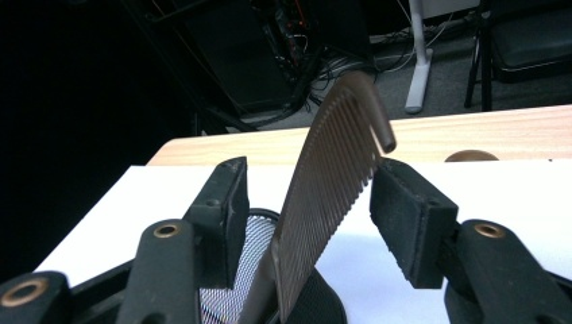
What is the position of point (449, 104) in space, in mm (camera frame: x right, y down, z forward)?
(702, -242, 1244)

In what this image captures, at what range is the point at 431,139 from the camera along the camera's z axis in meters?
0.33

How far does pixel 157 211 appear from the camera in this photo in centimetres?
41.3

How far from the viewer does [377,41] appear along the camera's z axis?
188.3 cm

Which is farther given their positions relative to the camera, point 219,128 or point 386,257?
point 219,128

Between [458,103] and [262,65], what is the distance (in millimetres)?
922

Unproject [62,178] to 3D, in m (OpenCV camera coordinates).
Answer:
(-0.830, 0.065, 1.086)

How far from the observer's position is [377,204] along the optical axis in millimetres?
95

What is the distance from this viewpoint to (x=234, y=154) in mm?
468

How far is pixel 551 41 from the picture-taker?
653mm

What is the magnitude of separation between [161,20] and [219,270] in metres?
1.34

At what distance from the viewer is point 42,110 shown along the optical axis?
1.02 metres

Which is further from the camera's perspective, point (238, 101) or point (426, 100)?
point (238, 101)

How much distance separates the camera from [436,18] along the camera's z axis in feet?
4.89

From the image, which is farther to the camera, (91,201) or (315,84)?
(315,84)

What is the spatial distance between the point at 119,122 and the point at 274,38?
0.89 meters

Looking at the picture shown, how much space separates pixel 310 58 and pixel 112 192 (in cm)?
156.7
